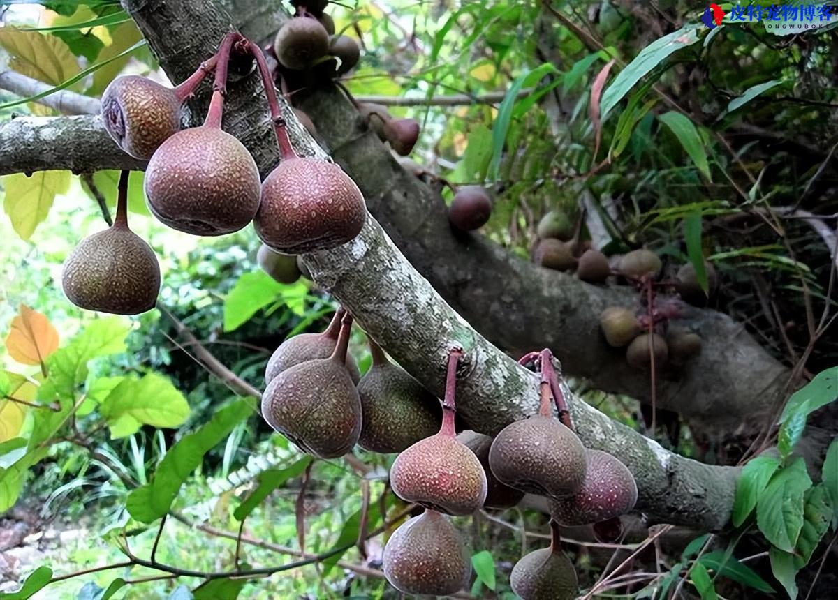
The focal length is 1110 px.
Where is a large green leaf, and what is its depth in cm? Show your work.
Pixel: (183, 464)
Edge pixels: (133, 515), (241, 402)
Apparent size = sqrt((241 - 133)^2 + (515 - 402)^2) = 156 px
Physical size: about 8.5 cm
Distance = focal length * physical size / apparent size = 1110 * 8.5 / 156 = 60.5 cm
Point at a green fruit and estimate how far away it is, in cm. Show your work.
Pixel: (394, 407)
Edge pixels: (371, 340), (406, 448)
Apparent size = sqrt((406 - 371)^2 + (448 - 340)^2) = 114 px
Physical size: about 4.7 cm
Distance = focal length * physical size / apparent size = 1110 * 4.7 / 114 = 45.8 cm
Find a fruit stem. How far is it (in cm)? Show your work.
Pixel: (273, 105)
Edge pixels: (253, 42), (290, 158)
Apparent size = sqrt((290 - 253)^2 + (158 - 42)^2) = 122 px
Physical size: about 4.3 cm
Distance = focal length * physical size / apparent size = 1110 * 4.3 / 122 = 39.1 cm
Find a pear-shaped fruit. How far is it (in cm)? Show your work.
Pixel: (317, 404)
Edge pixels: (310, 453), (345, 317)
Apparent size = sqrt((345 - 310)^2 + (453 - 317)^2) = 140 px
Physical size: about 5.5 cm
Distance = focal length * physical size / apparent size = 1110 * 5.5 / 140 = 43.6 cm
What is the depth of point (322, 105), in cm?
65.2
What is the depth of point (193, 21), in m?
0.388
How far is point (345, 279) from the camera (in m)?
0.435
